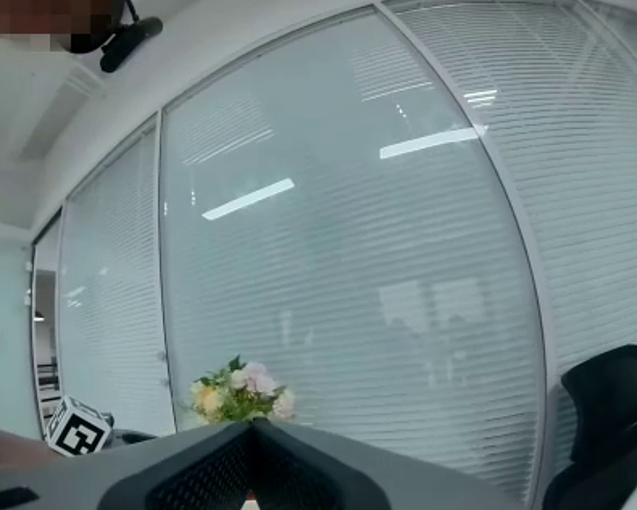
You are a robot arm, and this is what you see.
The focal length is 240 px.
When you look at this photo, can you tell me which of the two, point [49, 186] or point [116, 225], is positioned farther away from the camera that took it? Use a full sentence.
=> Between point [49, 186] and point [116, 225], the object deeper in the scene is point [49, 186].
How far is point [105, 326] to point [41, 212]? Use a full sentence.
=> The straight-line distance between point [105, 326] and point [41, 212] is 1707 mm.
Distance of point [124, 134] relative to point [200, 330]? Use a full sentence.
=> In the real scene, point [200, 330] and point [124, 134] are separated by 1193 mm, point to point.
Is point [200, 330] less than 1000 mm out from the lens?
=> yes
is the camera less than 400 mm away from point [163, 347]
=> no
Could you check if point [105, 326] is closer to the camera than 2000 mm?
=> yes
